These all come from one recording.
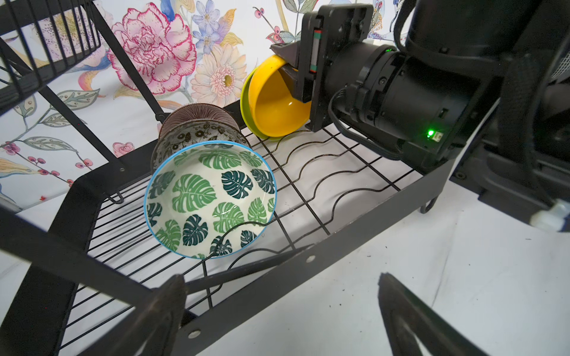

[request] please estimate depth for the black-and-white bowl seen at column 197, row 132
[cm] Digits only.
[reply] 23.3
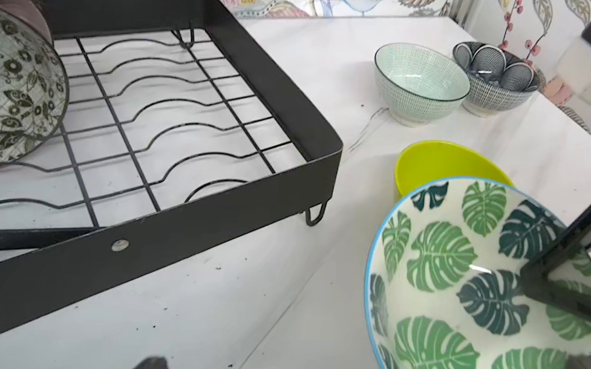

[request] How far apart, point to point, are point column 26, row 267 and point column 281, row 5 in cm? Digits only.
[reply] 51.9
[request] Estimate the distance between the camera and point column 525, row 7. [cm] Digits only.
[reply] 63.2
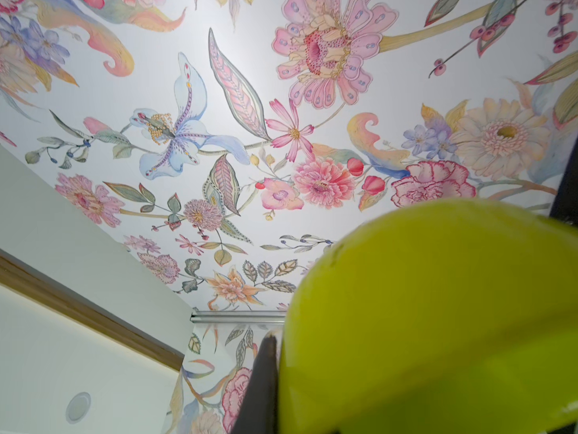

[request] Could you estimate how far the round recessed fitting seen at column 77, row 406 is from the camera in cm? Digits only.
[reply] 155.5
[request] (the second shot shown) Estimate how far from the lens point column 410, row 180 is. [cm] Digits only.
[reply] 35.7
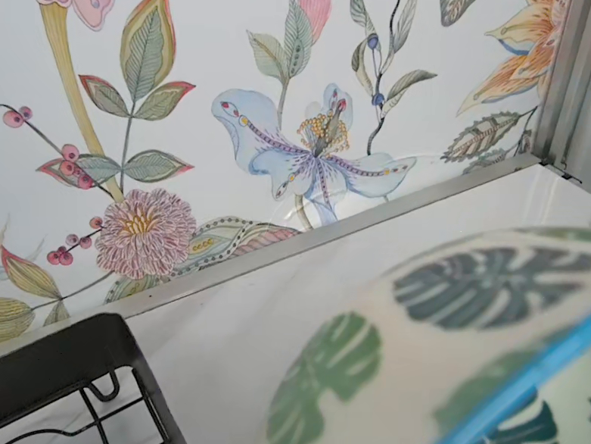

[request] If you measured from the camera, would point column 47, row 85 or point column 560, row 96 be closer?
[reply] point column 47, row 85
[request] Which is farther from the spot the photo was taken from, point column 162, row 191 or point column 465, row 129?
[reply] point column 465, row 129
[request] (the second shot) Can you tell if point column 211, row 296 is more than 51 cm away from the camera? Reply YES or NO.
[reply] NO.
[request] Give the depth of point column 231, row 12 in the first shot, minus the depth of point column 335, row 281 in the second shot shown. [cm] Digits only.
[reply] 6.8
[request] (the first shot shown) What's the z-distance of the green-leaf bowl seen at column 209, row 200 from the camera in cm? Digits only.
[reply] 23.9
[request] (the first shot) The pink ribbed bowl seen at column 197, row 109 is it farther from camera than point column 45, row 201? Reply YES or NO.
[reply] NO.
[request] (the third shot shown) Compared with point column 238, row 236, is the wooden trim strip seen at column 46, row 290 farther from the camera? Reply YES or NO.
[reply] YES.
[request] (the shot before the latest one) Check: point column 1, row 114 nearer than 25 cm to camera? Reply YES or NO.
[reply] NO.
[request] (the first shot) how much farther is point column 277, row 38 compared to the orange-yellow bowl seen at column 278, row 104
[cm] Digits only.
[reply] 13.1
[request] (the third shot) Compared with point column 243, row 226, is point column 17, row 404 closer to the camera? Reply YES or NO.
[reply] NO.
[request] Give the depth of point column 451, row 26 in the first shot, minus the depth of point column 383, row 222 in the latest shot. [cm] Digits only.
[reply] -40.6
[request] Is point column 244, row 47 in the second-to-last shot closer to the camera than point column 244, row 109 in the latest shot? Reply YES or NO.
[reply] YES.
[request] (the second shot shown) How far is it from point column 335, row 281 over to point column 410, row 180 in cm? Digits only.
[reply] 11.1
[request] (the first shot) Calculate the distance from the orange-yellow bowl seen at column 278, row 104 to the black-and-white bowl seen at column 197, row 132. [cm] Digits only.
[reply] 12.5
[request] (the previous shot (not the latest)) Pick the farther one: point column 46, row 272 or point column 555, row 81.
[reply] point column 46, row 272
